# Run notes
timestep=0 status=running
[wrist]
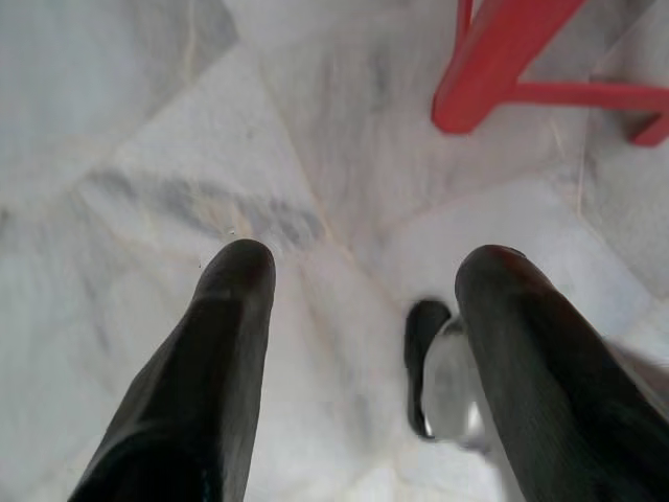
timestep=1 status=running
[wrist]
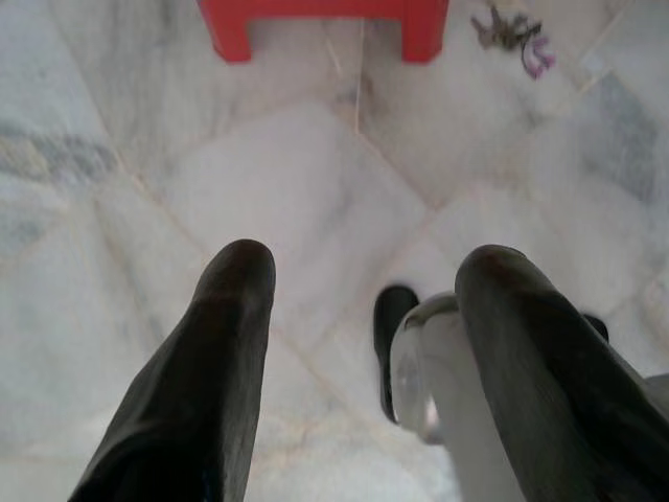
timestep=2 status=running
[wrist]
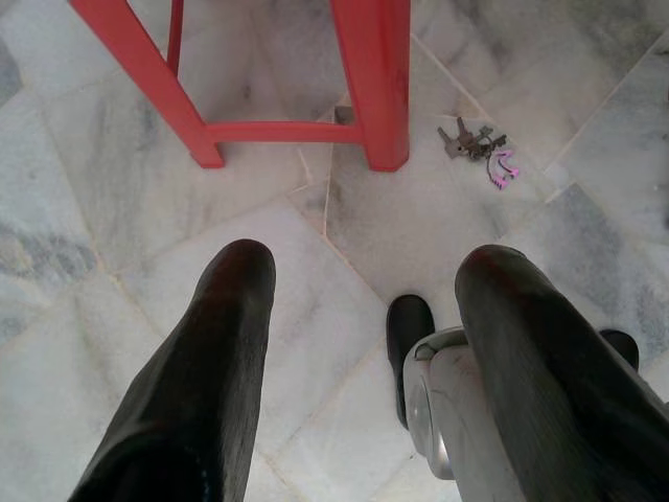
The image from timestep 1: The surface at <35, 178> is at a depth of 65 cm.
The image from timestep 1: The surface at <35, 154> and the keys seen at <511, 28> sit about 74 cm from each other.
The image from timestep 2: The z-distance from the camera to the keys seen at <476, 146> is 64 cm.
